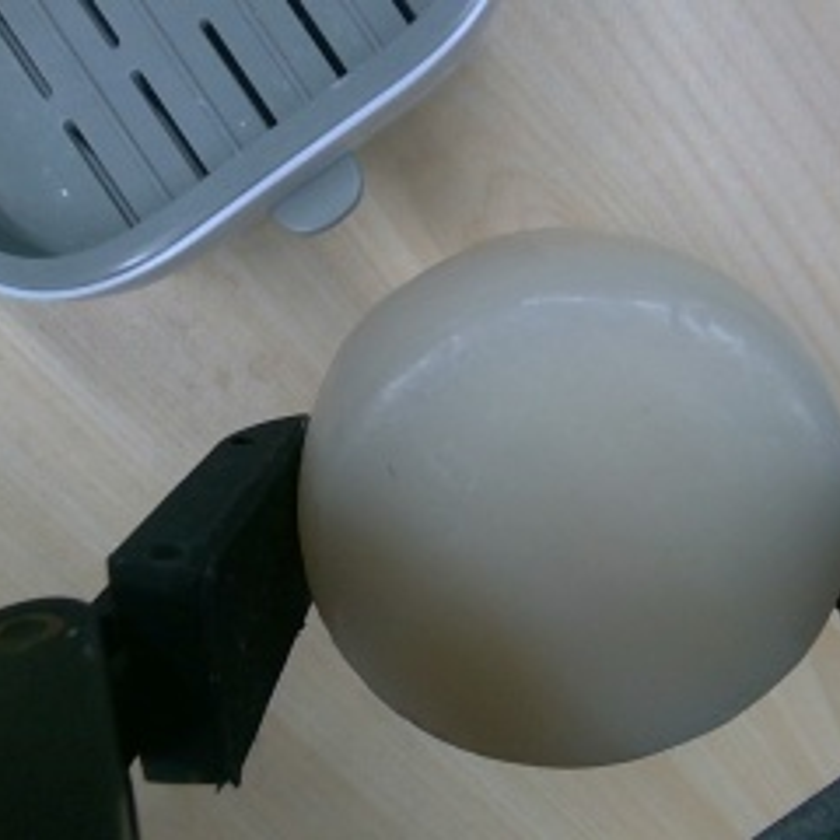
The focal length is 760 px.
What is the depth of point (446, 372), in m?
0.071
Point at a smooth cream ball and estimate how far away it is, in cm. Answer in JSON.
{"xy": [579, 467], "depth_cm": 7.3}
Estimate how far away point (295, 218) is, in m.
0.155
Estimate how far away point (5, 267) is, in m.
0.134
